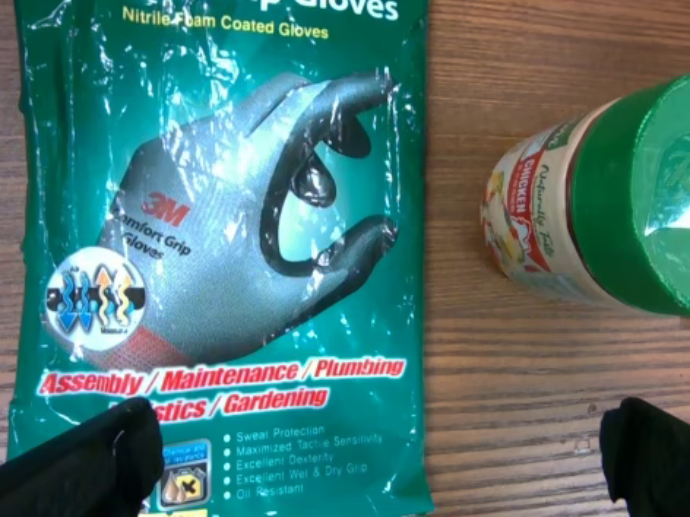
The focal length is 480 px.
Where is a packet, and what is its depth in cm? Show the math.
Location: (222, 107)
Endpoints: (24, 254), (421, 254)
Apparent size = 421 - 24 = 397 px
Actual size ≈ 12.9 cm
Depth = focal length × actual size / apparent size = 480 × 12.9 / 397 = 15.6 cm
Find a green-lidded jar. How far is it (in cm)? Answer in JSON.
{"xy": [684, 175], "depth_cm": 11.8}
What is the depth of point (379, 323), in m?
0.169
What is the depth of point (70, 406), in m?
0.145
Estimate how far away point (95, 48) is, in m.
0.146
